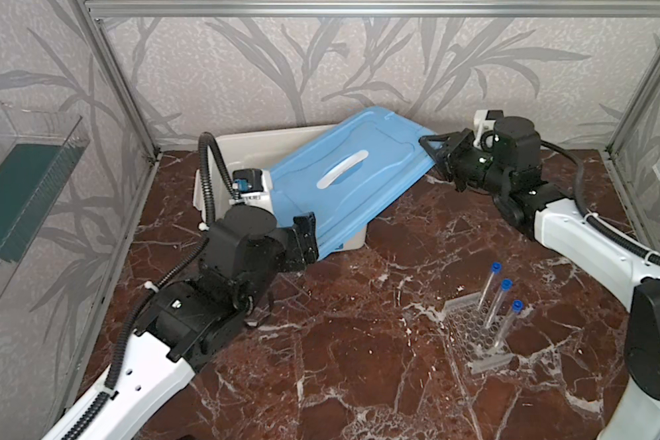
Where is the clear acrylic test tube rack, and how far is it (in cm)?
(486, 349), 90.2 cm
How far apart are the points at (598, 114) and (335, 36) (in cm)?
68.1
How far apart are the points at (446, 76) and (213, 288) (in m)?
0.788
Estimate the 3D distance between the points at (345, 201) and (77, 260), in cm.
57.0
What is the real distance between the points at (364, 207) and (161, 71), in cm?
61.3
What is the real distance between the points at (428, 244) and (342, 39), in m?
0.480
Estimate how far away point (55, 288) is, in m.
0.912
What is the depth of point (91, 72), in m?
1.029
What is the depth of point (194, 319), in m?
0.487
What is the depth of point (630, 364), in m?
0.530
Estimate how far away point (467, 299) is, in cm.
94.3
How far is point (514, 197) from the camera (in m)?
0.690
